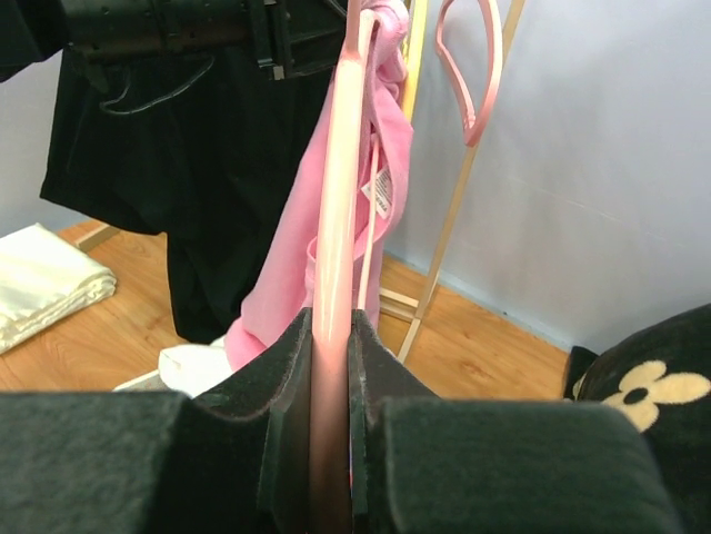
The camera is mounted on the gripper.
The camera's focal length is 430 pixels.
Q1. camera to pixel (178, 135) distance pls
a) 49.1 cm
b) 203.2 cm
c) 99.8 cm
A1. a) 49.1 cm

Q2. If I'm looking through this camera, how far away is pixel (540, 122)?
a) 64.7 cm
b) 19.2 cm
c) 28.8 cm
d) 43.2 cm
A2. a) 64.7 cm

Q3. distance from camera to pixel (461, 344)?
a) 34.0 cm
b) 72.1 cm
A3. b) 72.1 cm

